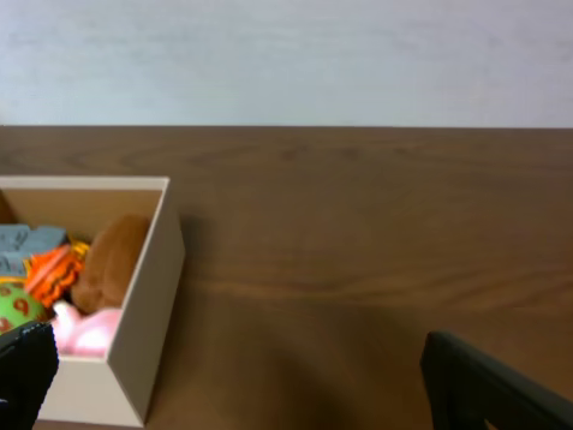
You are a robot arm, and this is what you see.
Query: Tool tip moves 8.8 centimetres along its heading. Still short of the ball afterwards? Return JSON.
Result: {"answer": true}
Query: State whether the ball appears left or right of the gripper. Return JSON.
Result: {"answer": "left"}
